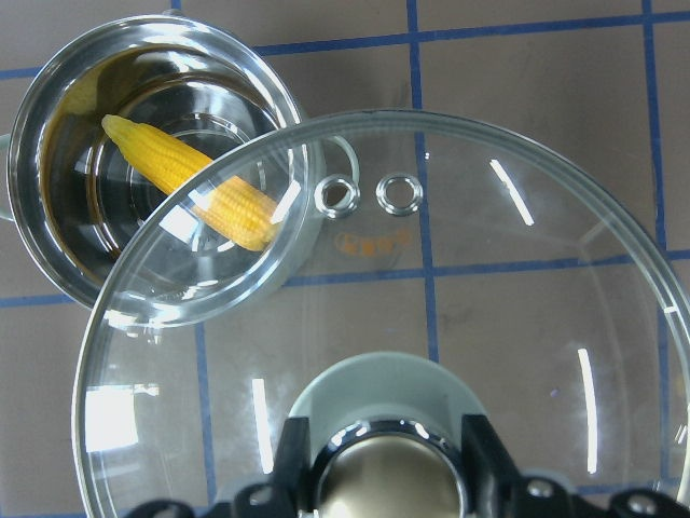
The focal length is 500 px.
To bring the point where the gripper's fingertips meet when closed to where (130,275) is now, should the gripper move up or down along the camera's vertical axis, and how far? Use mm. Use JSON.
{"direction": "up", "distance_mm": 52}

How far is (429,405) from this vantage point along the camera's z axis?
14.8 centimetres

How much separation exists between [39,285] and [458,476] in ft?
1.752

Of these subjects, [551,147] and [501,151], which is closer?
[501,151]

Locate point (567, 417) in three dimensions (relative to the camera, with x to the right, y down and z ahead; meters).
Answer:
(0.202, 0.151, 0.465)

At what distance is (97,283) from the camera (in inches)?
15.73

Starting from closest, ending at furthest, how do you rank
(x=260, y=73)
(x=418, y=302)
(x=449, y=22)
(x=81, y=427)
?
(x=81, y=427) → (x=260, y=73) → (x=418, y=302) → (x=449, y=22)

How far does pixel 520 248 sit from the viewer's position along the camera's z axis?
0.419 m

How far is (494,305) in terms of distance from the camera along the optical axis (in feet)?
1.514

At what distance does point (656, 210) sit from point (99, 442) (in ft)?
1.704

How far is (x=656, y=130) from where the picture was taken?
49.5 centimetres

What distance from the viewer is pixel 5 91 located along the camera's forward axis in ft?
1.703

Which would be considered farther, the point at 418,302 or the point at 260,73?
the point at 418,302

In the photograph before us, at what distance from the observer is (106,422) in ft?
0.659

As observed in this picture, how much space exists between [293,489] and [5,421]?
0.564m

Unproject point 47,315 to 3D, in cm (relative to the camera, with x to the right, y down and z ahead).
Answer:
(-32.2, 6.4, 52.6)

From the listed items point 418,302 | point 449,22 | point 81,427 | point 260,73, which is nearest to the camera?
point 81,427

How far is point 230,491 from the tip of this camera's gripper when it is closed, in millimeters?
113

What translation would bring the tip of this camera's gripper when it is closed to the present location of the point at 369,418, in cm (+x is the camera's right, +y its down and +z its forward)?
(-0.6, -1.5, -2.1)

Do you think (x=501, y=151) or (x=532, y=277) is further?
(x=532, y=277)

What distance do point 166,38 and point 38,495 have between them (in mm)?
495

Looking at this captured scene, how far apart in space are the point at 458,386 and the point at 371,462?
0.128 feet

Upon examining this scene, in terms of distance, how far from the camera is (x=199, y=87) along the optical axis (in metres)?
0.445

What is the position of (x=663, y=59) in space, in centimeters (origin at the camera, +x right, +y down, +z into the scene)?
(31.0, -19.4, 49.1)

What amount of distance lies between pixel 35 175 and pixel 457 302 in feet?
1.227

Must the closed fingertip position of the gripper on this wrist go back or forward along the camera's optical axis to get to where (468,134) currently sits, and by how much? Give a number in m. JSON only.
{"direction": "forward", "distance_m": 0.035}

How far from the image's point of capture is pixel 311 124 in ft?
0.641
